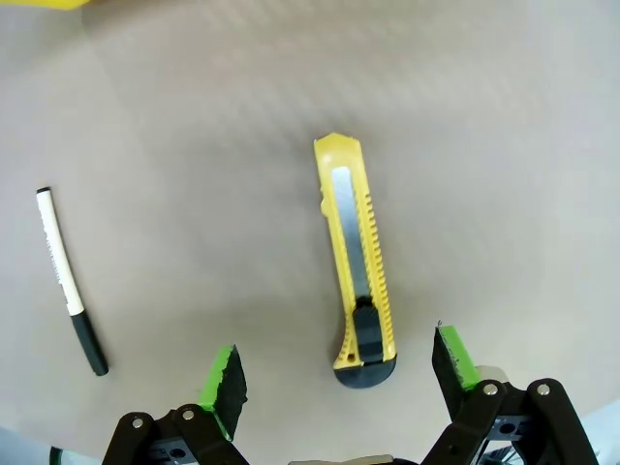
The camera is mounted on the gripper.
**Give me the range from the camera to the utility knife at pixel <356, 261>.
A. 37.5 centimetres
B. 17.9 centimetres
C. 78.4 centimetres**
B

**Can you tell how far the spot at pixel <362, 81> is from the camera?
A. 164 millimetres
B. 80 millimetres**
A

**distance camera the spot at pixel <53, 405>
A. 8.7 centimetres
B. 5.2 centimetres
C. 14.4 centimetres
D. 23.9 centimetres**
D

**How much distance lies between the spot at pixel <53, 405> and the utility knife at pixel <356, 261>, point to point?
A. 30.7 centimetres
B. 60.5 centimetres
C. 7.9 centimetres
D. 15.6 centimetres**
A

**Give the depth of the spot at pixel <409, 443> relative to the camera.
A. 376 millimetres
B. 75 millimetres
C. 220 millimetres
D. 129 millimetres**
C

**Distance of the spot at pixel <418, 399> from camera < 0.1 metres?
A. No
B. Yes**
A

